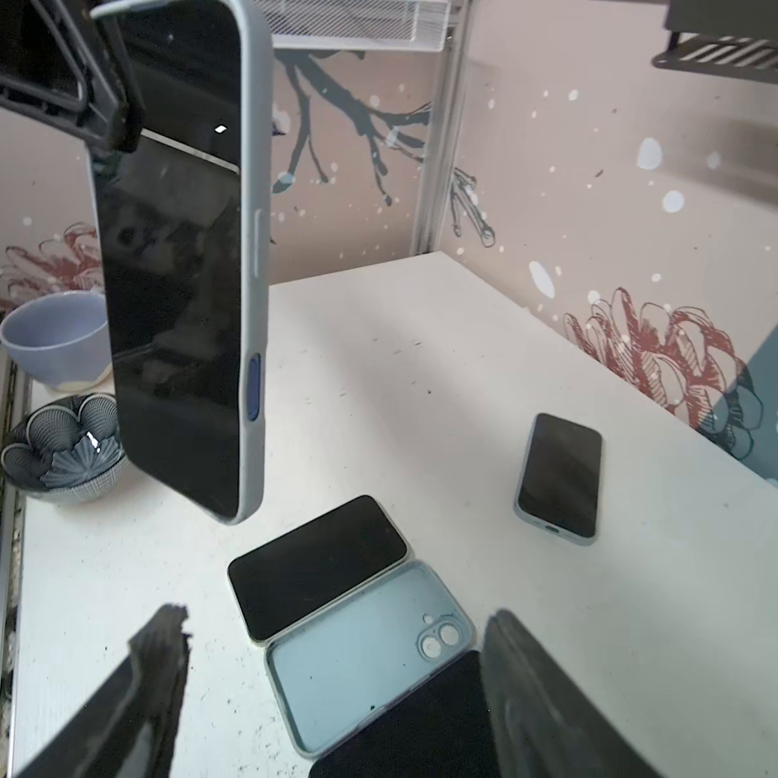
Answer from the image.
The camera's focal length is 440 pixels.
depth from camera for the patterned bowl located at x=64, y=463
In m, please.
Roughly 0.426 m.

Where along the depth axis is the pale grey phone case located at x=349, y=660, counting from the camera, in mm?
It's roughly 324 mm from the lens.

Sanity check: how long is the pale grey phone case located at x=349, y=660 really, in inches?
I'd guess 6.0 in.

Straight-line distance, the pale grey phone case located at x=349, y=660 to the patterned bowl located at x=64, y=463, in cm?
Close to 31.6 cm.

